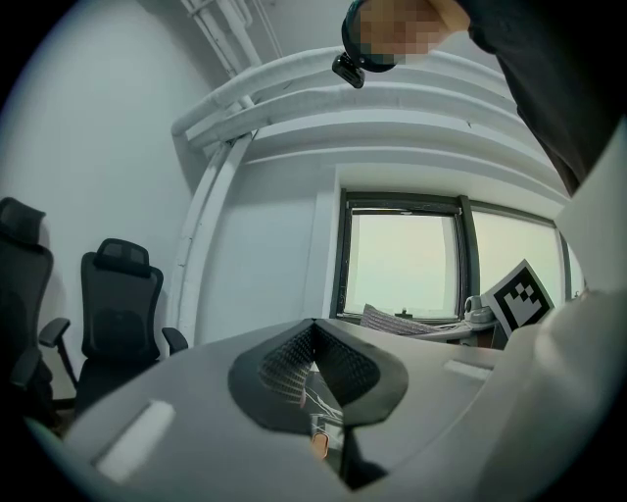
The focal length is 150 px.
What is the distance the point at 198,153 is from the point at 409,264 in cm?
187.9

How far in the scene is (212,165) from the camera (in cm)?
82.0

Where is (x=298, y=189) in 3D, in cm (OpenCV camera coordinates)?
(-8.6, -34.2, 84.5)

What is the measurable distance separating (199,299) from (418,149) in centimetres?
175.9

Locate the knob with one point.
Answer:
(319, 444)

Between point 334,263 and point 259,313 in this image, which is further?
point 334,263

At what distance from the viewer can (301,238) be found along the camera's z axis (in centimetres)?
75.6

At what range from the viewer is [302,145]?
94.7cm

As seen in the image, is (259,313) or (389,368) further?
(259,313)

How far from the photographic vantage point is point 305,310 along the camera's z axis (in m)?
0.641

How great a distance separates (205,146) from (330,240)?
1239 millimetres

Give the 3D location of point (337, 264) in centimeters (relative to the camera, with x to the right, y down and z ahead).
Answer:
(15.6, 10.9, 92.0)

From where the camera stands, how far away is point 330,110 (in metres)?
0.611

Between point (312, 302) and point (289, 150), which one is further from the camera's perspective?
point (289, 150)

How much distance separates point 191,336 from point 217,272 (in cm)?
42.3

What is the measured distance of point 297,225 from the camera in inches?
30.76

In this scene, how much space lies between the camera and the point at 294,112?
2.093 ft

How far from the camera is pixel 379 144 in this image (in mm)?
780
